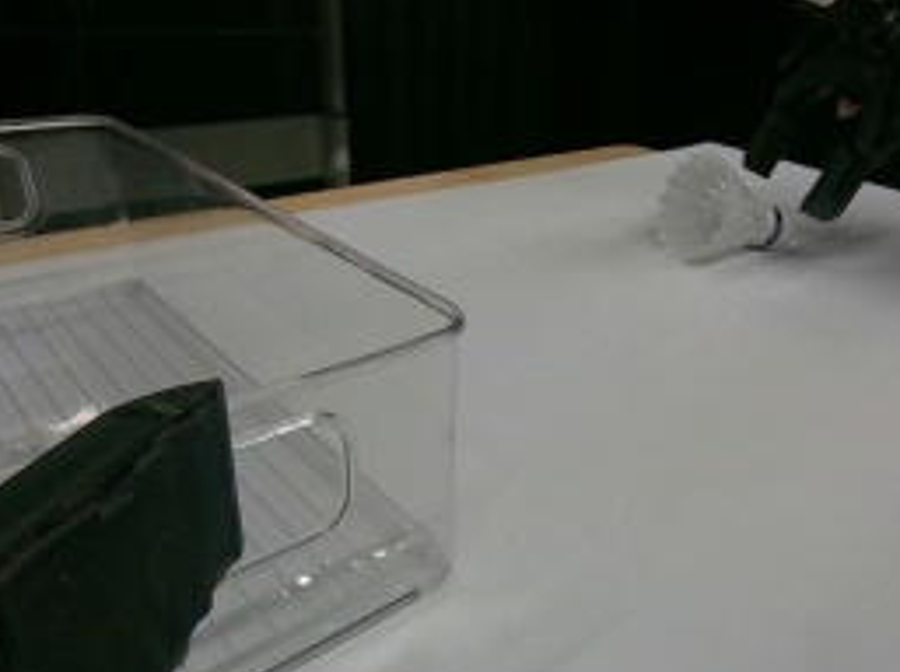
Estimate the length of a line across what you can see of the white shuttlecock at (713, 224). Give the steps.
True span: about 5.5 cm
Endpoints: (684, 258), (749, 184)
Span in pixels = sqrt((749 - 684)^2 + (258 - 184)^2) = 98 px
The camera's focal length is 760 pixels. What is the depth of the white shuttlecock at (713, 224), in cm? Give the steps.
Distance = focal length * true span / span in pixels = 760 * 5.5 / 98 = 42.7 cm
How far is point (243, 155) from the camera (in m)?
1.623
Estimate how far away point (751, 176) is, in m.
0.622
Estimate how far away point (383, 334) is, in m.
0.201
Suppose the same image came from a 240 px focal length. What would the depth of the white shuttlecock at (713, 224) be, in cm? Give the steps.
Distance = focal length * true span / span in pixels = 240 * 5.5 / 98 = 13.5 cm
